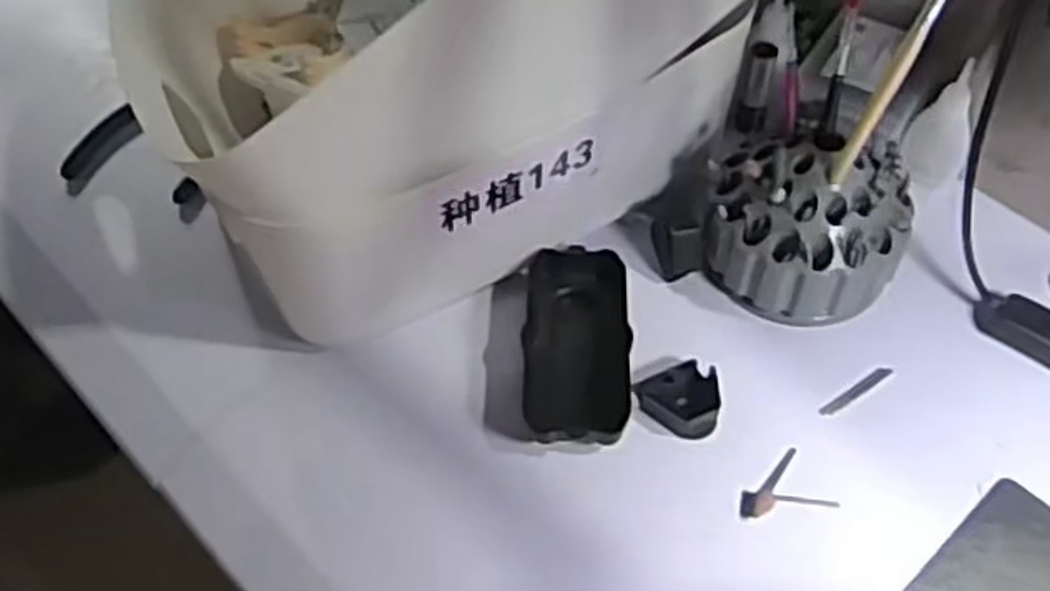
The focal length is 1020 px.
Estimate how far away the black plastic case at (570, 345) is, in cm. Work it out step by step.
Endpoints: (580, 246), (576, 442)
Physical span: about 10.0 cm
Span in the image = sqrt((580 - 576)^2 + (442 - 246)^2) = 196 px
Depth = focal length * physical span / span in the image = 1020 * 10.0 / 196 = 52.0 cm
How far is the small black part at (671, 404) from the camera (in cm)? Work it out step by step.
Endpoints: (632, 391), (719, 391)
Physical span: about 4.3 cm
Span in the image = 719 - 632 = 87 px
Depth = focal length * physical span / span in the image = 1020 * 4.3 / 87 = 50.4 cm
